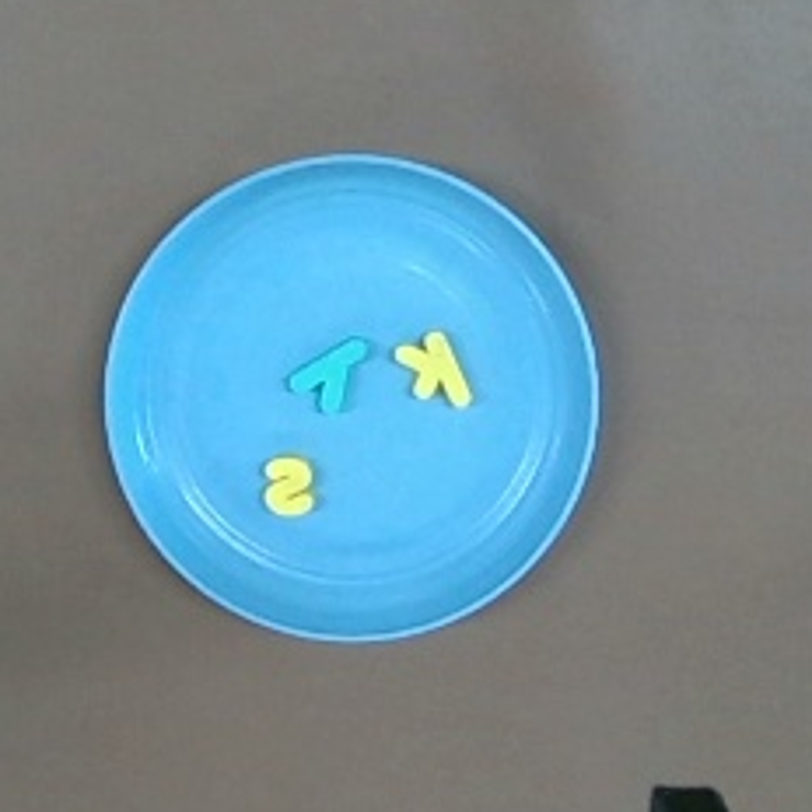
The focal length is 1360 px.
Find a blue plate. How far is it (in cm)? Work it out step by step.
Position in the image: (271, 316)
Edge pixels: (106, 397), (596, 397)
Apparent size = 596 − 106 = 490 px
True size ≈ 19.7 cm
Distance = focal length × true size ÷ apparent size = 1360 × 19.7 ÷ 490 = 54.7 cm
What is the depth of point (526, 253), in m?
0.541
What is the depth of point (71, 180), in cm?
55.8
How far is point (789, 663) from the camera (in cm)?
57.8
